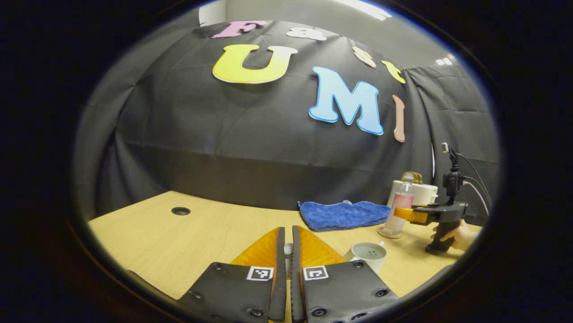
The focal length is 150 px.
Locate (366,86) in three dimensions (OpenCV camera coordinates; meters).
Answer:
(0.403, -0.449, 0.534)

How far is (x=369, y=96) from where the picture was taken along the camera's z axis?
53.5cm

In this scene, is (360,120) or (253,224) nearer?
(253,224)

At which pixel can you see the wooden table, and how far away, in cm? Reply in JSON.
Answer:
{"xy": [179, 242], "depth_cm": 16.9}

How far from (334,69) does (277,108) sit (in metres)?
0.396

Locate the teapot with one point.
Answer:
[369,255]

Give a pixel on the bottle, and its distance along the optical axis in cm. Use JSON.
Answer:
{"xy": [404, 199], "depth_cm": 27.7}

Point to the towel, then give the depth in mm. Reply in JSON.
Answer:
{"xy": [342, 215], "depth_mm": 414}

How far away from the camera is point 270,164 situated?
1.546 ft

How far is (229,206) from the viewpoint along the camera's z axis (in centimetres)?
43.3

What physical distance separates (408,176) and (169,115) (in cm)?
82.7

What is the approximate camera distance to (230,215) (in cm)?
36.2

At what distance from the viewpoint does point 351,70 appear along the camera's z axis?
52.8 cm

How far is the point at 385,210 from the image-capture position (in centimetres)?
43.1

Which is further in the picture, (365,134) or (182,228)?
(365,134)

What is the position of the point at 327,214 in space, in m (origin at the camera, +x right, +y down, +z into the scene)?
(0.127, 0.173, 0.405)

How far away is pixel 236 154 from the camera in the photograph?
448mm

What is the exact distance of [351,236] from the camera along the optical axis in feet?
1.005

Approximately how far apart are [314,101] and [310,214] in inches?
17.91

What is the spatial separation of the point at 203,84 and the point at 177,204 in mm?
489

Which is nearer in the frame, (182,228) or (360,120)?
(182,228)
